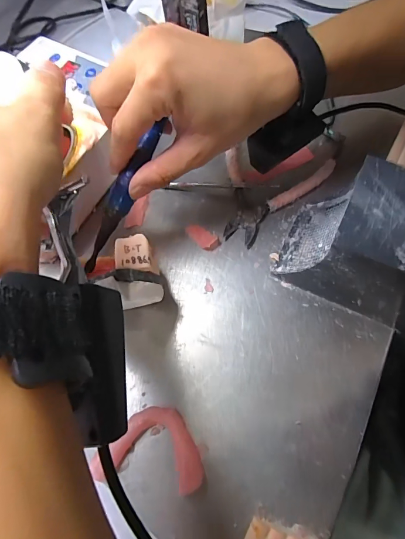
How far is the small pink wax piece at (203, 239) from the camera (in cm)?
30.7
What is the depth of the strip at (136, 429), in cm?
23.1
